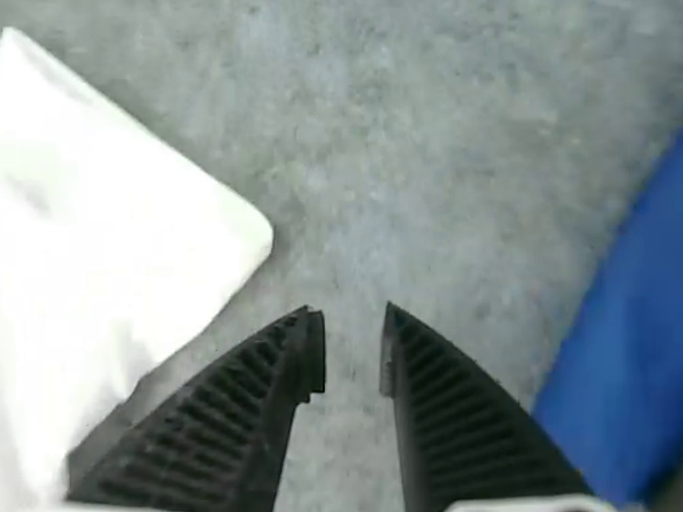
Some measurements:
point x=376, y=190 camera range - 154 mm
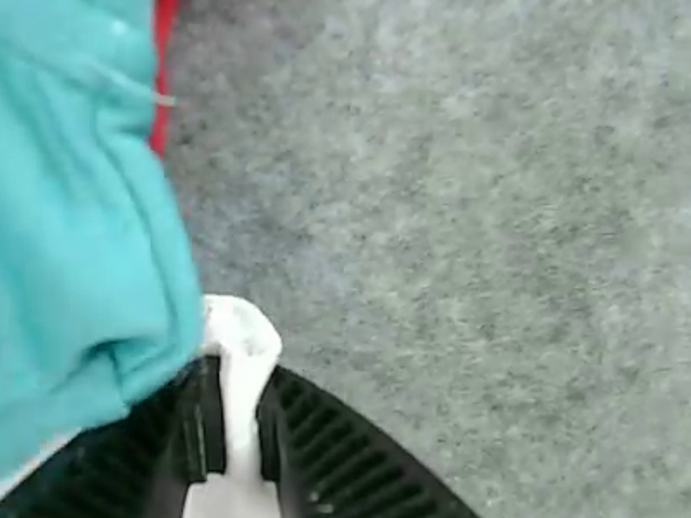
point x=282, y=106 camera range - 134 mm
